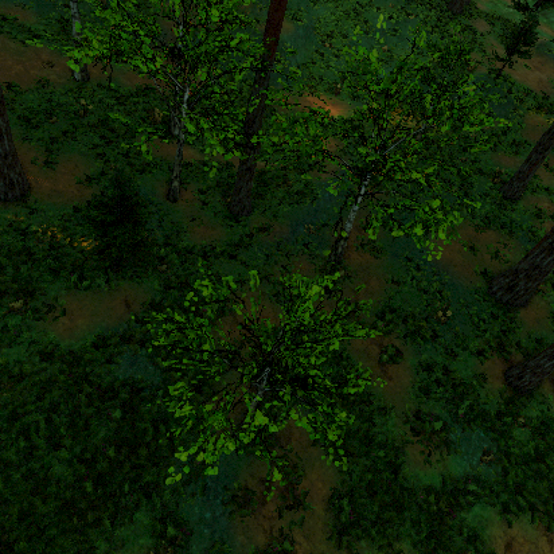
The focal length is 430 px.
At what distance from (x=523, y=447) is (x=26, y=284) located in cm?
1441

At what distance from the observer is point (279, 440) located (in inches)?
440

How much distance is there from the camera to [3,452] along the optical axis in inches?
402

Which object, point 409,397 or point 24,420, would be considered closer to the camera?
point 24,420

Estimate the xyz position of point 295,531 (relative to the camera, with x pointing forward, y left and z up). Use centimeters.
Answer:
(1001, -48, -563)

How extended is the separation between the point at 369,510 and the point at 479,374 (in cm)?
534

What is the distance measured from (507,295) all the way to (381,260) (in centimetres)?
451

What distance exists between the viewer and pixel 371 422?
462 inches

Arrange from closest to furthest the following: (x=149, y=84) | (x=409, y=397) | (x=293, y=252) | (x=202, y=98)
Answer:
(x=409, y=397), (x=202, y=98), (x=293, y=252), (x=149, y=84)

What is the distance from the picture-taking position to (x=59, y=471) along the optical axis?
33.4 ft

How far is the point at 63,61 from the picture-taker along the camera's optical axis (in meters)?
19.2

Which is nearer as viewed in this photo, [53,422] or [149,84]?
[53,422]

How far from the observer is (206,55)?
10619mm

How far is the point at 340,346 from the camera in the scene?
13.2m

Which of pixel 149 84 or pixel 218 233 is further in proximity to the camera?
pixel 149 84

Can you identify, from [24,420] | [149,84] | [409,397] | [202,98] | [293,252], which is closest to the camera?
[24,420]

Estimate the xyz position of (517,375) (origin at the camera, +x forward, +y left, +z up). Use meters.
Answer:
(12.53, -7.29, -2.94)

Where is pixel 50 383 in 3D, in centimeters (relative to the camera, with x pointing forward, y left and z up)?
(1121, 538, -251)

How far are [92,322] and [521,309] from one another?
13.7 m

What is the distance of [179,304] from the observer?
13.0 m

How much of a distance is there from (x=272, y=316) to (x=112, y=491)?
5972mm

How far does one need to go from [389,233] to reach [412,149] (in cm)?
374

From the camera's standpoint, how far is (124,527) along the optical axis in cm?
971
